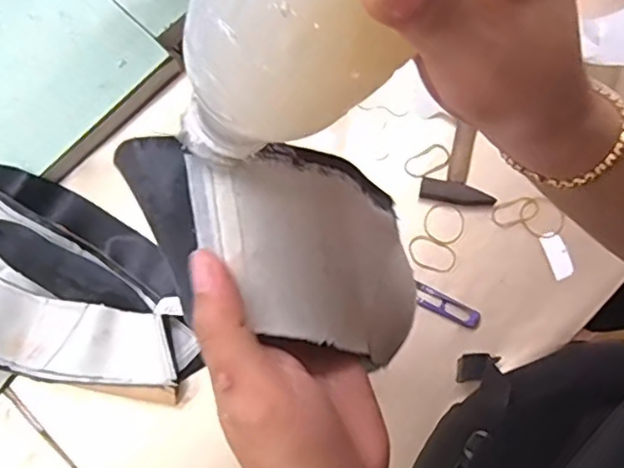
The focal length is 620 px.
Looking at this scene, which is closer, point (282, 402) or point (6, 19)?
point (282, 402)

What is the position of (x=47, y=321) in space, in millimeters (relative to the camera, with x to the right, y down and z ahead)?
(-278, 92, 656)

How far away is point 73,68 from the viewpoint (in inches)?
28.32

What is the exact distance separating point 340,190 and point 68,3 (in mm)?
612

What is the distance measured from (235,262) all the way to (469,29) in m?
0.118

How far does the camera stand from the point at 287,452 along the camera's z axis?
21.5cm

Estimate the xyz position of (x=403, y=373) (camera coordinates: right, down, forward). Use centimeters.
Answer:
(9.6, 14.6, 65.4)

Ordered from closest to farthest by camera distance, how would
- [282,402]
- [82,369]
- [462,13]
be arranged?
[462,13], [282,402], [82,369]

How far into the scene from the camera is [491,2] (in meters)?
0.180

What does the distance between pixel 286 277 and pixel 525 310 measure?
46.9cm

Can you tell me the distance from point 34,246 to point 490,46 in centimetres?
56.7

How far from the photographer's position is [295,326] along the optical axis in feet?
0.793

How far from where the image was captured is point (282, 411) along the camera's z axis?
8.45 inches

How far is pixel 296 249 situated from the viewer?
0.813 feet

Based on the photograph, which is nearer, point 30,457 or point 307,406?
point 307,406

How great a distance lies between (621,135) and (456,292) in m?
0.430

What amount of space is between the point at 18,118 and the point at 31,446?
356mm

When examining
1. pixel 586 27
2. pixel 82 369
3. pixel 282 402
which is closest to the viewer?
pixel 282 402

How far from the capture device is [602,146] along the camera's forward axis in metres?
0.241

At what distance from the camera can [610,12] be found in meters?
0.728

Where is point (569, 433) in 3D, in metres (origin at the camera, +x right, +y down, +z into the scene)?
(0.162, 0.125, 0.392)

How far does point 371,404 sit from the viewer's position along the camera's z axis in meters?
0.267

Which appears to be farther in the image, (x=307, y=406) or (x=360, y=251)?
(x=360, y=251)
